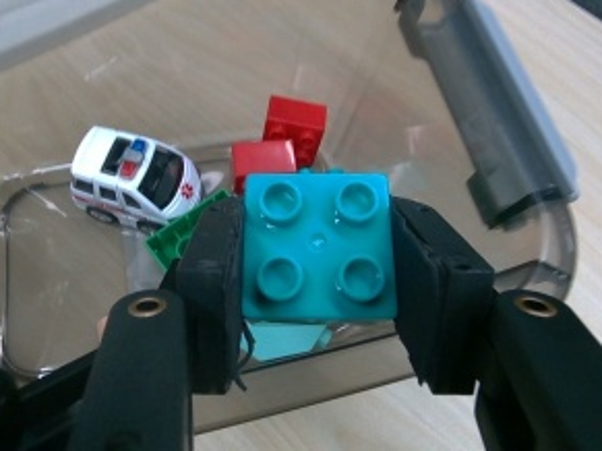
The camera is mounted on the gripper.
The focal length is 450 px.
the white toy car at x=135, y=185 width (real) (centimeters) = 6.2
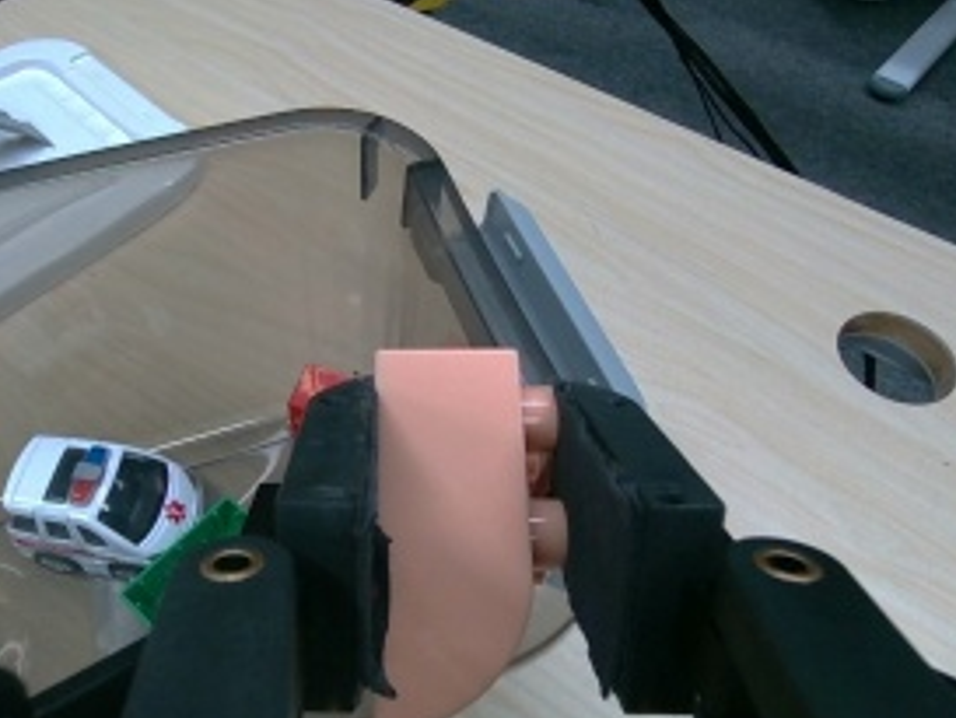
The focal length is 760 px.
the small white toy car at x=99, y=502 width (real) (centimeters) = 6.2
